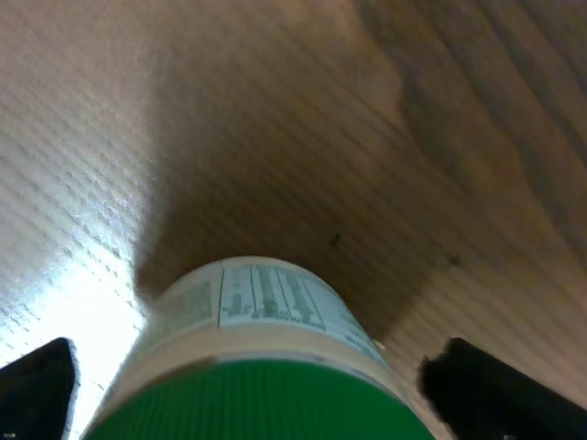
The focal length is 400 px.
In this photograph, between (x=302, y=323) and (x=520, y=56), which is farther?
(x=520, y=56)

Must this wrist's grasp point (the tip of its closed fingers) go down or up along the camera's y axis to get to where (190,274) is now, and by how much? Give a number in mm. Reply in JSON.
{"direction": "up", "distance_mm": 18}

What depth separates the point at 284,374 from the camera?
61mm

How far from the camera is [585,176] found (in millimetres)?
134

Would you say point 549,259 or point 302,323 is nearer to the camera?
point 302,323

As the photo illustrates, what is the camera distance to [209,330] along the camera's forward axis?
72 mm

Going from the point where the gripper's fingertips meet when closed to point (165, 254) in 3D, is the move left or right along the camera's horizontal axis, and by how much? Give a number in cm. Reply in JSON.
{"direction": "left", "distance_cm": 2.9}

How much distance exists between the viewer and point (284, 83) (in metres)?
0.114

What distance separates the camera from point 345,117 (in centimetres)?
11.9

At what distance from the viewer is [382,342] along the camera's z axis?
134 mm

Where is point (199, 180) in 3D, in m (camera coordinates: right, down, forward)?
(-0.028, -0.012, 0.116)

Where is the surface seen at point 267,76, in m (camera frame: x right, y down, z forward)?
(-0.008, -0.041, 0.113)

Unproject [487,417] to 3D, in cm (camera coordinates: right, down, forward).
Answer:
(3.8, 3.9, 8.1)

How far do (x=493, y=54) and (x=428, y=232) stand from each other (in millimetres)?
56

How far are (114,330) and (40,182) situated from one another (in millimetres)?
50

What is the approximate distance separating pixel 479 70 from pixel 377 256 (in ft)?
0.207

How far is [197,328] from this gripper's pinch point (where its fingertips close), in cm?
2.6

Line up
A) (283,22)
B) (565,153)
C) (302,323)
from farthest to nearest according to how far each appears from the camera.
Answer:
(565,153) > (283,22) > (302,323)

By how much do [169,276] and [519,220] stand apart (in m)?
0.113

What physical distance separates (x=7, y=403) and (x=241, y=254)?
6.9 centimetres

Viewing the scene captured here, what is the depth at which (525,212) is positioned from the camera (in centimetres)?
13.3

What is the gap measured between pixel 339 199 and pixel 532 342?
0.281 feet

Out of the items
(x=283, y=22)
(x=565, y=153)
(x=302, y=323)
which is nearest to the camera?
(x=302, y=323)

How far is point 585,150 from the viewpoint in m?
0.133

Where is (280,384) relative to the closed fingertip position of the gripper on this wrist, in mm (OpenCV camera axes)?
(8, -9, -35)

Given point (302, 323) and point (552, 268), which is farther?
point (552, 268)

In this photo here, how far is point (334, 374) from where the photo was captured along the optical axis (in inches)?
2.53
